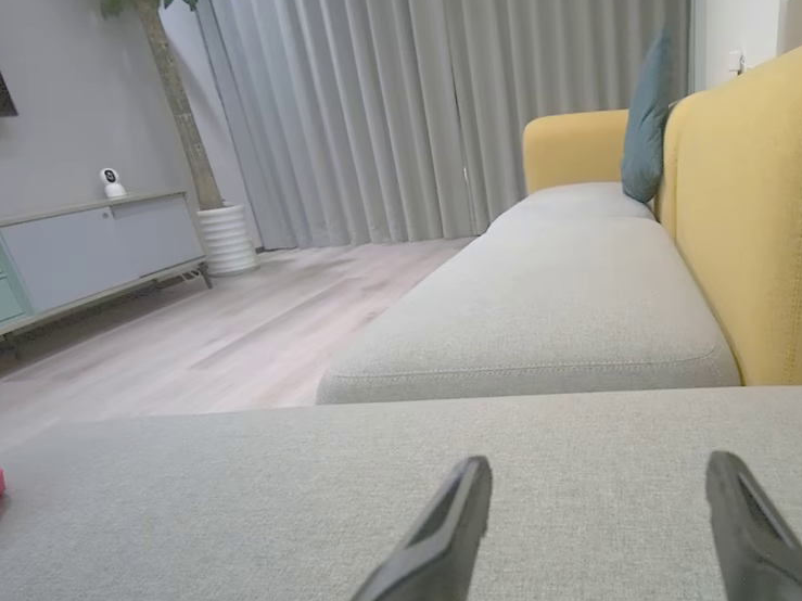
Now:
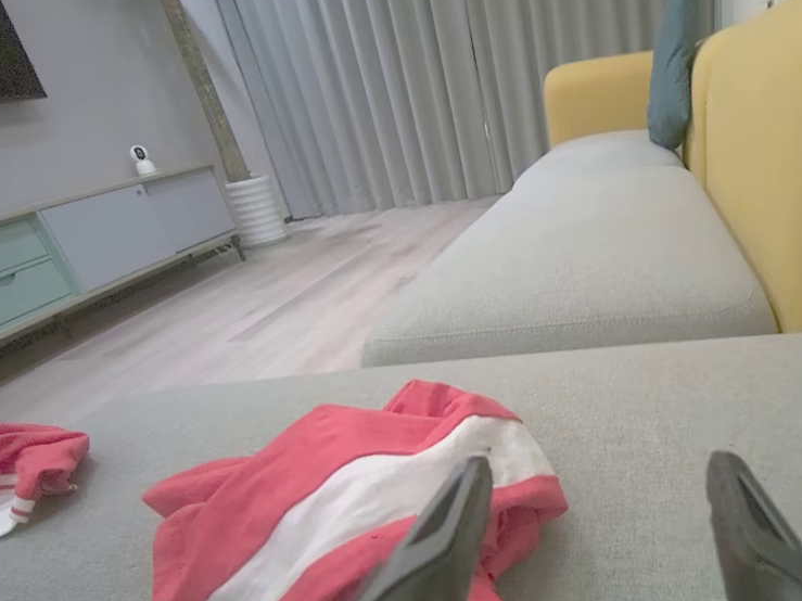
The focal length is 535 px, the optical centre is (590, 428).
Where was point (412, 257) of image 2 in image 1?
[384, 293]
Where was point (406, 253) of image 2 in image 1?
[378, 288]
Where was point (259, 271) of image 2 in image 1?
[226, 299]
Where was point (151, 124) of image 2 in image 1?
[124, 148]
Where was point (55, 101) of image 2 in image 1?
[26, 119]
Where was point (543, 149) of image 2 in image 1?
[520, 195]
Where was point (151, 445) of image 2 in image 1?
[75, 481]
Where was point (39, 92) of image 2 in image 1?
[10, 110]
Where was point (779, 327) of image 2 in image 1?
[742, 379]
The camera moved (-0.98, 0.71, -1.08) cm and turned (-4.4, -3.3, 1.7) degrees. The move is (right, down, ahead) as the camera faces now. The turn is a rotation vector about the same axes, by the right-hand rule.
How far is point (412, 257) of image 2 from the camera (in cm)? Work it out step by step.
Same point in image 1: (384, 293)
Lens distortion: small
Without the rotation = (384, 293) rotated by (4.4, 3.3, -1.7) degrees = (410, 257)
Disparity in x = 410 - 412 = -2 px, too small to triangulate
Estimated depth ~ 244.8 cm
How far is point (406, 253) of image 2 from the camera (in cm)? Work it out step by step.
Same point in image 1: (378, 288)
Lens distortion: small
Without the rotation = (378, 288) rotated by (4.4, 3.3, -1.7) degrees = (404, 253)
Disparity in x = 404 - 406 = -2 px, too small to triangulate
Estimated depth ~ 253.9 cm
